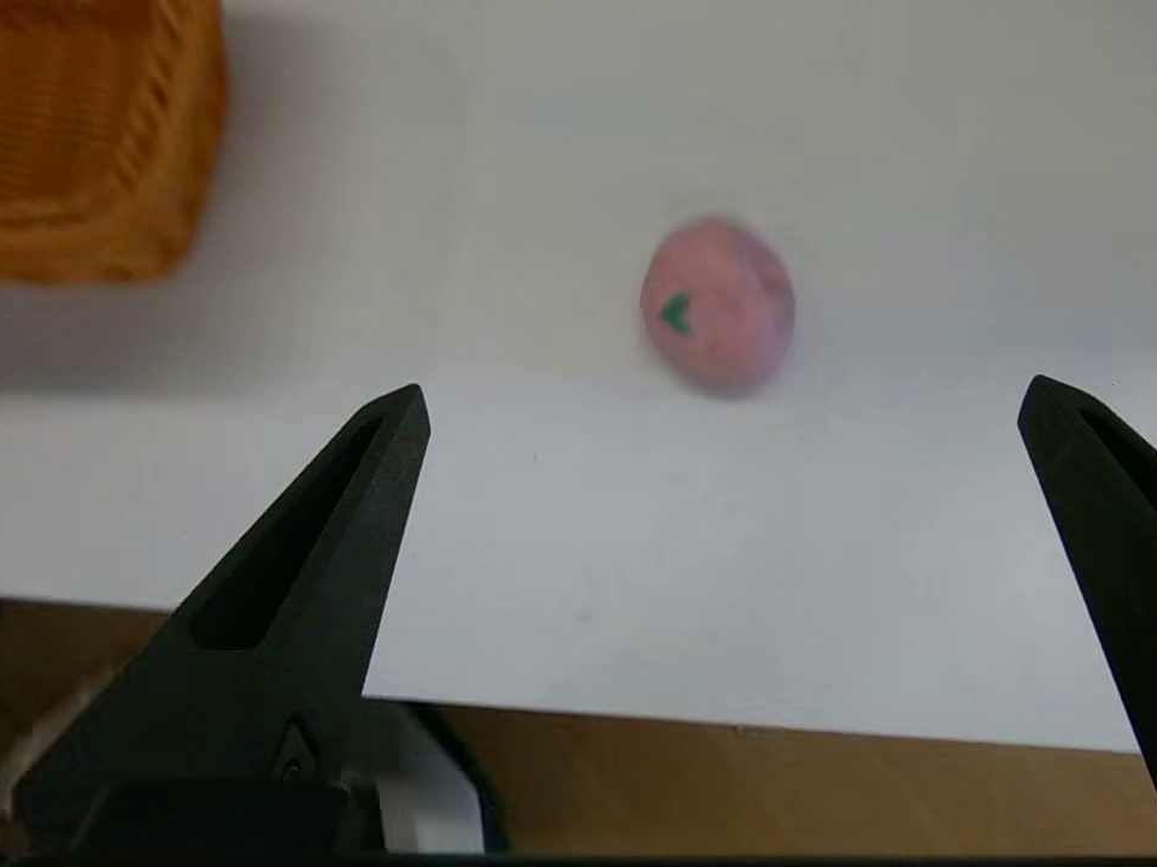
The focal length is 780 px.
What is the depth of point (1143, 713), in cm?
9.1
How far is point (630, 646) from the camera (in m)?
0.326
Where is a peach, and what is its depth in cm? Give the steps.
Pixel: (718, 302)
Edges: (659, 246), (780, 367)
Size in the image = √((780 - 659)² + (367 - 246)²) = 171 px
Actual size ≈ 7.9 cm
Distance = focal length · actual size / size in the image = 780 · 7.9 / 171 = 36.0 cm
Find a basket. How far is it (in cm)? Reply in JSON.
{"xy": [47, 133], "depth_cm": 38.6}
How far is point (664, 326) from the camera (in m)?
0.346
